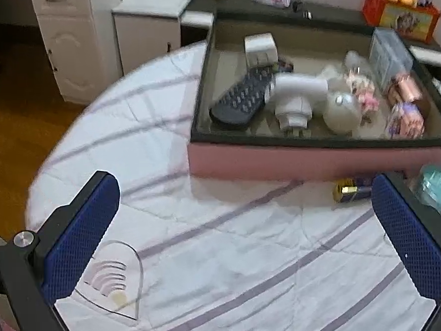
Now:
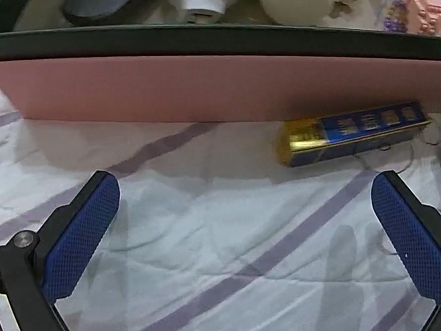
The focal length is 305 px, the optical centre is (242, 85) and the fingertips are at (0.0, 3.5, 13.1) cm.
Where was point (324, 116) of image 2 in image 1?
[356, 177]
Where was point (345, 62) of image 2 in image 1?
[367, 153]
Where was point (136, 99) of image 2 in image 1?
[270, 168]
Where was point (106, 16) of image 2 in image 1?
[242, 123]
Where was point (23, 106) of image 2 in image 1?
[197, 169]
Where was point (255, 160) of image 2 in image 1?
[323, 198]
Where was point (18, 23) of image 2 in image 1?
[198, 125]
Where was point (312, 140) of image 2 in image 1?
[350, 188]
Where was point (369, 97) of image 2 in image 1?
[378, 169]
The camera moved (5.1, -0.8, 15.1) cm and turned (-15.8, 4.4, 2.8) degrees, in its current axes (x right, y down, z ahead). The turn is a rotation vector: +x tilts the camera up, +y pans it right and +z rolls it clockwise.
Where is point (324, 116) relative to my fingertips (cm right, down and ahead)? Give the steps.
Match in image 1: (356, 177)
Lens distortion: too large to triangulate
Depth by eye ≈ 13.4 cm
Right of the camera = (x - centre x) * depth / focal length = (324 - 242) * 13.4 / 305 = 3.6 cm
Down from the camera = (y - centre y) * depth / focal length = (116 - 85) * 13.4 / 305 = 1.4 cm
Offset = (right, down, depth) - fingertips = (3.6, 1.4, 13.4) - (0.0, 3.5, 13.1) = (3.6, -2.1, 0.3) cm
Between the fingers? no
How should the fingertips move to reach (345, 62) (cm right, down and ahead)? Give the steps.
Match in image 1: (367, 153)
Lens distortion: too large to triangulate
Depth by eye ≈ 11.6 cm
Right of the camera ≈ 4.1 cm
Down from the camera ≈ -0.9 cm
Offset = (right, down, depth) - fingertips = (4.1, -0.9, 11.6) - (0.0, 3.5, 13.1) = (4.1, -4.4, -1.5) cm
Between the fingers? no
